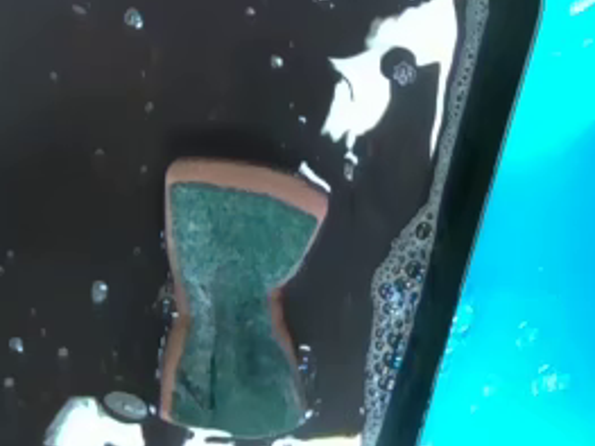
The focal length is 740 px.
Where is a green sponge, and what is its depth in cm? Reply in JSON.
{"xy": [245, 211], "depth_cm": 23.7}
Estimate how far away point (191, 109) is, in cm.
25.4
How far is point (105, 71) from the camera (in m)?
0.250
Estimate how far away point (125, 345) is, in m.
0.273
